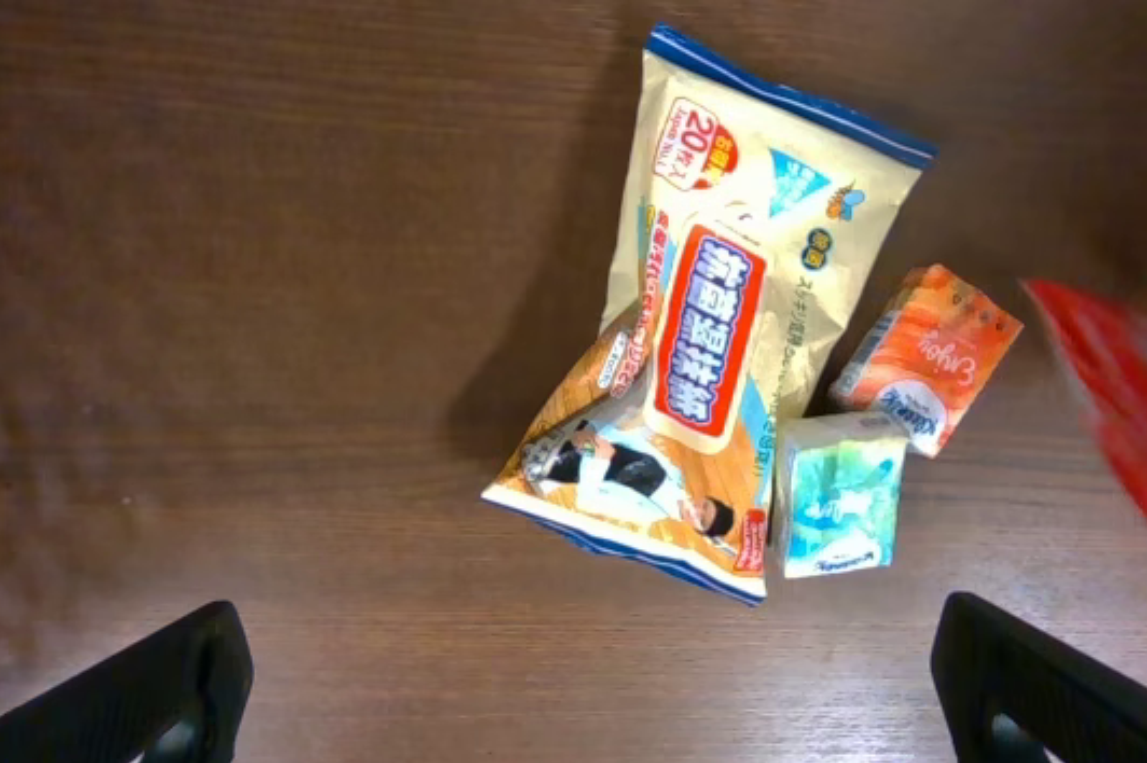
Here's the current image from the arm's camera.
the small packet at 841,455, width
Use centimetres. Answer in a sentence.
My estimate is 5.5 centimeters.
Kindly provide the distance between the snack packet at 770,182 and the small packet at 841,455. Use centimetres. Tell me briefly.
Looks like 12.2 centimeters.
